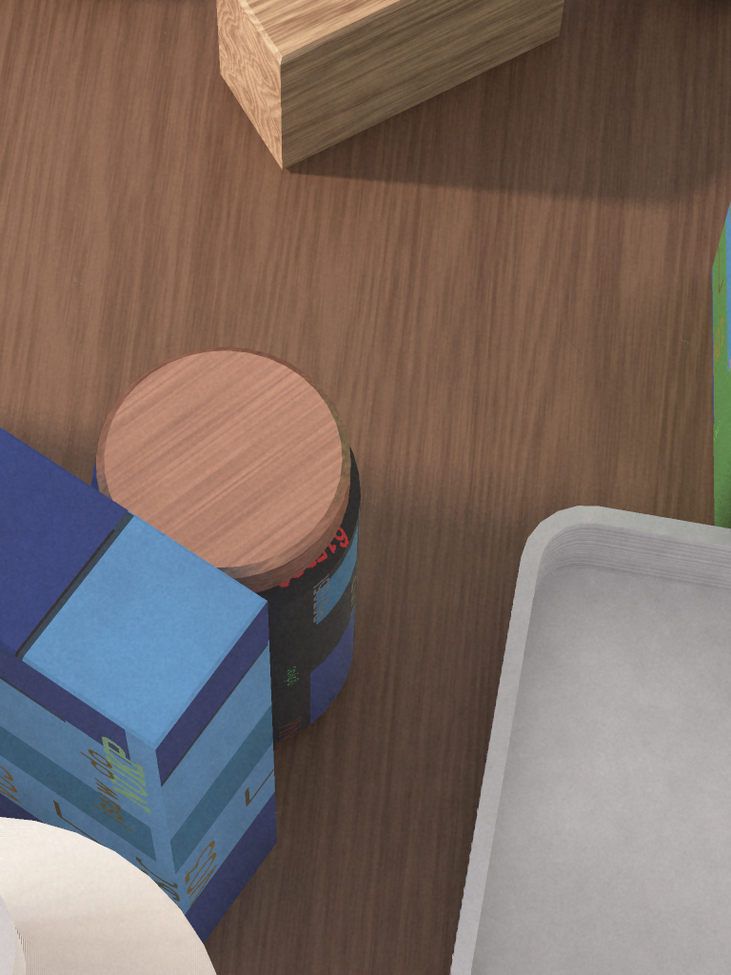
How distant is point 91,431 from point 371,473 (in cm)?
7.9

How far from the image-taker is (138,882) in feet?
1.556

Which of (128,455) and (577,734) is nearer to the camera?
(128,455)

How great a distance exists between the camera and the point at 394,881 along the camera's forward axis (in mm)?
720

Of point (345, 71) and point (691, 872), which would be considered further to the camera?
point (345, 71)

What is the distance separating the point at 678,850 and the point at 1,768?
0.596ft

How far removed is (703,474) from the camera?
0.768 metres

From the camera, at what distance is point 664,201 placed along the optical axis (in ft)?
2.633

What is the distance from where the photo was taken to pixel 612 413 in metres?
0.775

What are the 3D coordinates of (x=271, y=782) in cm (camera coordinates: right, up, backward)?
(-2.3, -7.1, -67.2)

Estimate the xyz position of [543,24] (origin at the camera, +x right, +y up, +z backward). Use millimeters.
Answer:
(52, 136, -812)

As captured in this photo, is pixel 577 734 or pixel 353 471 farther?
pixel 577 734

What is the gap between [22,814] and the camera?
686 mm

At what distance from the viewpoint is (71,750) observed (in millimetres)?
596

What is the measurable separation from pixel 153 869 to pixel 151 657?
10.2 cm

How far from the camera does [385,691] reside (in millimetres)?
741

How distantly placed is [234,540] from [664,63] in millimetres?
267
